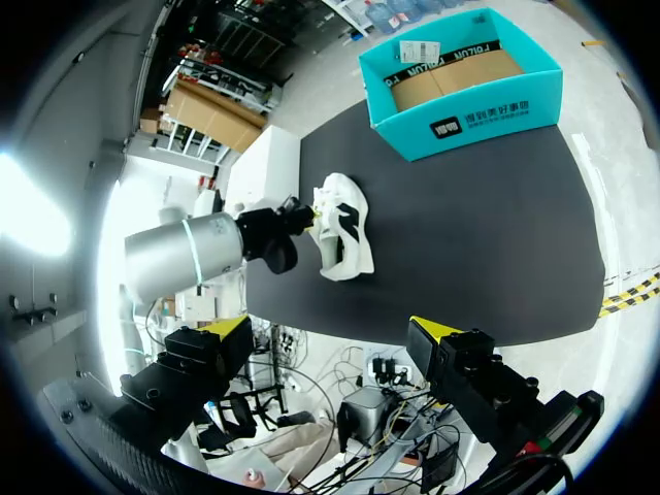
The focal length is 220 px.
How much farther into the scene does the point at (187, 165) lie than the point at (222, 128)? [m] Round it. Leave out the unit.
1.2
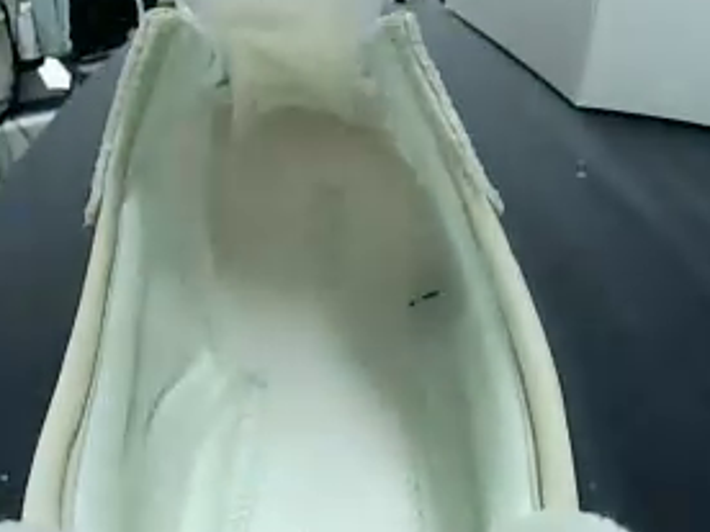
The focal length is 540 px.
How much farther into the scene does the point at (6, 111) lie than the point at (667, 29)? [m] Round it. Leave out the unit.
1.2
